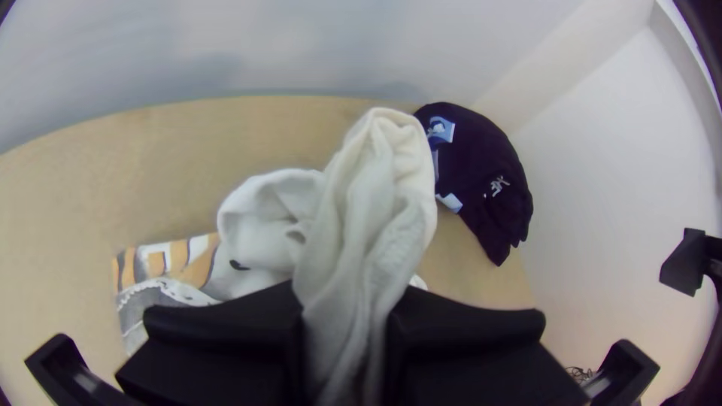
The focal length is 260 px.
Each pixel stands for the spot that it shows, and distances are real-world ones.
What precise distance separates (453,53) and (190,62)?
51.0 centimetres

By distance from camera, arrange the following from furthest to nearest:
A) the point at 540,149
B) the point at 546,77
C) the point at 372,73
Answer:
the point at 540,149
the point at 546,77
the point at 372,73

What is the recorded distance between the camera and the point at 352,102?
403 mm

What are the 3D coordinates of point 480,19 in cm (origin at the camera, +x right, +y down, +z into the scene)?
(27.6, -38.0, 36.3)

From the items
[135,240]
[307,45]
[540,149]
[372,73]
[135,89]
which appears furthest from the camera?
[540,149]

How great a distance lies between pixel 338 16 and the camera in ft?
0.96

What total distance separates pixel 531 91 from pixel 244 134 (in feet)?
3.68

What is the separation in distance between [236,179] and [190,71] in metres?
0.17

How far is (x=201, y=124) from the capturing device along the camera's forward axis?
0.878 feet

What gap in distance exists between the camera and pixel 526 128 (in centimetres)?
119.9

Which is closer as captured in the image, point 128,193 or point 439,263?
point 128,193

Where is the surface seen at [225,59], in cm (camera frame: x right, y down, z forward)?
(-15.7, -19.8, 28.0)

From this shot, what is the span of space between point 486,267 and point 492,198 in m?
0.12

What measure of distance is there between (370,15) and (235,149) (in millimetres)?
276

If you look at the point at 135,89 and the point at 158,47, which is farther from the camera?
the point at 135,89

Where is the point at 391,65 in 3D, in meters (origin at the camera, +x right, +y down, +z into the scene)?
(0.093, -0.274, 0.438)

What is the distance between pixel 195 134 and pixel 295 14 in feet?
0.65

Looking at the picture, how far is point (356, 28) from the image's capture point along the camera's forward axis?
32.5 centimetres

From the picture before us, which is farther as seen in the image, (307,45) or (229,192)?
(307,45)

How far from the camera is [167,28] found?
0.19m

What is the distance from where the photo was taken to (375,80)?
46.7cm

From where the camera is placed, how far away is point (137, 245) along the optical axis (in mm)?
187

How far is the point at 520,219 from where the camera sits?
36.6 cm
